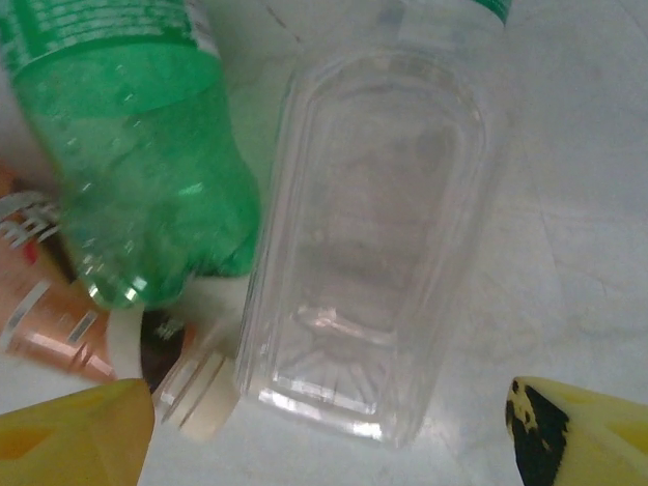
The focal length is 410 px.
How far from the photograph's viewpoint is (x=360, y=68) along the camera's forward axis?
5.67 inches

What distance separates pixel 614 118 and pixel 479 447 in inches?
5.14

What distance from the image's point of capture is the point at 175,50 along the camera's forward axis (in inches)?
4.32

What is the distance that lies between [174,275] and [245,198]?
3.1cm

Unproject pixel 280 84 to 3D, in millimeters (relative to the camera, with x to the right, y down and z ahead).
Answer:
(-16, -59, 150)

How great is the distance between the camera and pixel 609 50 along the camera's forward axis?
12.9 centimetres

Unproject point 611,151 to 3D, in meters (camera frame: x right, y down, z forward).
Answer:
(0.095, -0.030, 0.134)

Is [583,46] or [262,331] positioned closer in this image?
[583,46]

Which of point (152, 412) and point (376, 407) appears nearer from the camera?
point (152, 412)

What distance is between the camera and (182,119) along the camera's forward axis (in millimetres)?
114

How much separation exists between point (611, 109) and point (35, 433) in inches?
6.84

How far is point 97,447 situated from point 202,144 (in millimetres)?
80

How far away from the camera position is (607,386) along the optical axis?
0.149 metres

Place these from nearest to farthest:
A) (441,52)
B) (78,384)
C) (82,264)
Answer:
(82,264) < (441,52) < (78,384)

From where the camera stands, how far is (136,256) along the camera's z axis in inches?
4.55

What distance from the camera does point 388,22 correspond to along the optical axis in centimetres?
13.9

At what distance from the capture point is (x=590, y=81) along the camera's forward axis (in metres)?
0.132
